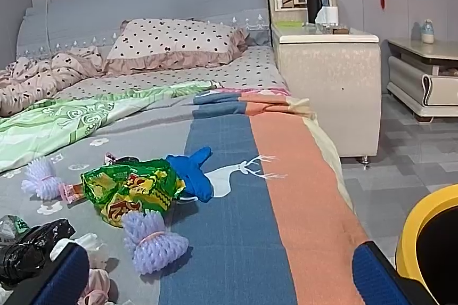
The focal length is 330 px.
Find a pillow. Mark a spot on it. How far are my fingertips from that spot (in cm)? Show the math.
Where the fingertips would meet: pixel (224, 241), depth ~ 12.9 cm
Pillow: pixel (150, 44), depth ~ 177.8 cm
Forward = object depth - fingertip depth = 177.8 - 12.9 = 164.9 cm
Right of the fingertips ~ -41.0 cm
Down from the fingertips ~ -65.0 cm
Total distance = sqrt(forward**2 + right**2 + down**2) = sqrt(164.9**2 + (-41.0)**2 + (-65.0)**2) = 181.9 cm
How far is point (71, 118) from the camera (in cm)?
90.0
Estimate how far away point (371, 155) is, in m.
1.440
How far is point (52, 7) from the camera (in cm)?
222.7
